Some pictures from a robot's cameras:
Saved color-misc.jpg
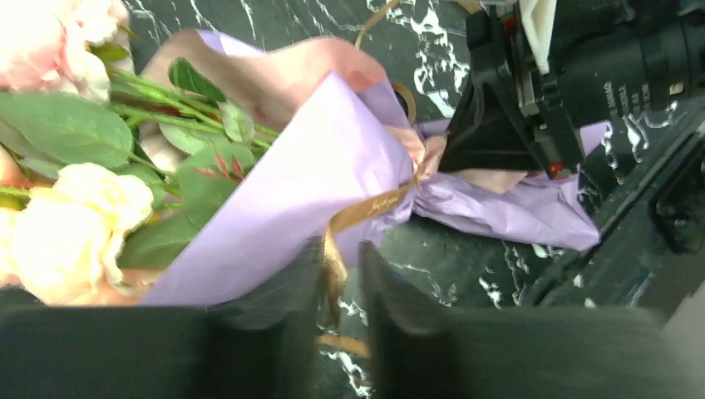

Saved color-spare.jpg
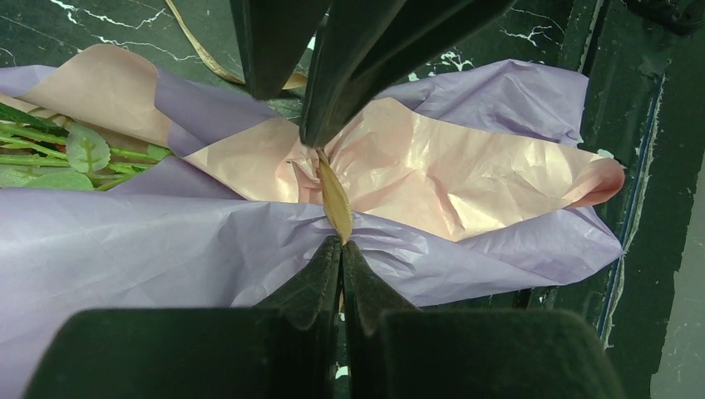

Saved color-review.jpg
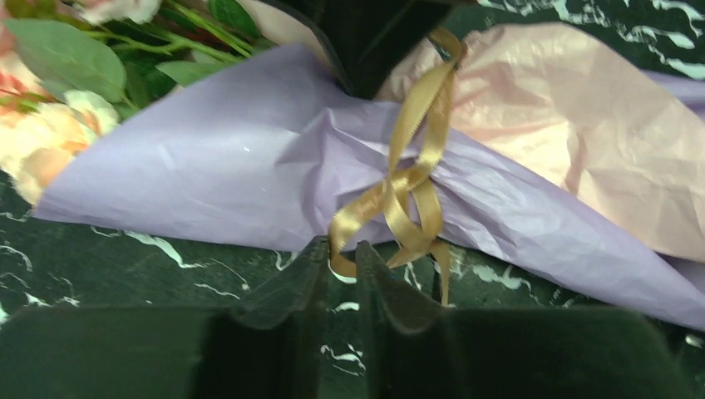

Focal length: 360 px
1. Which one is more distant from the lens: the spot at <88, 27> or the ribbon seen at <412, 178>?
the spot at <88, 27>
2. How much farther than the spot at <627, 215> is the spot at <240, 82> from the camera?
roughly 1 inch
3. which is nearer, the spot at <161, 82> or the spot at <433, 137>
the spot at <433, 137>
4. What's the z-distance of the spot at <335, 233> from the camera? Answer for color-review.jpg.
roughly 6 inches
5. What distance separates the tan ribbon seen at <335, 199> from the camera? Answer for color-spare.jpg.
roughly 6 inches
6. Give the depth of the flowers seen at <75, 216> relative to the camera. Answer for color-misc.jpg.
roughly 6 inches
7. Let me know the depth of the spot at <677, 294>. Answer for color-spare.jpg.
roughly 11 inches
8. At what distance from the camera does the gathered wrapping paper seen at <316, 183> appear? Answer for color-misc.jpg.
roughly 7 inches
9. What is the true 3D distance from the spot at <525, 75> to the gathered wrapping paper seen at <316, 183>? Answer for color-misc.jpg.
roughly 4 inches
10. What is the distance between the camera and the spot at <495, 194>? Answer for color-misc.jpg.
roughly 10 inches
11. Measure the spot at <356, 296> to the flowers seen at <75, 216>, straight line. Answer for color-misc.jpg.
roughly 7 inches
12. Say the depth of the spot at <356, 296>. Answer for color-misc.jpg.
roughly 10 inches
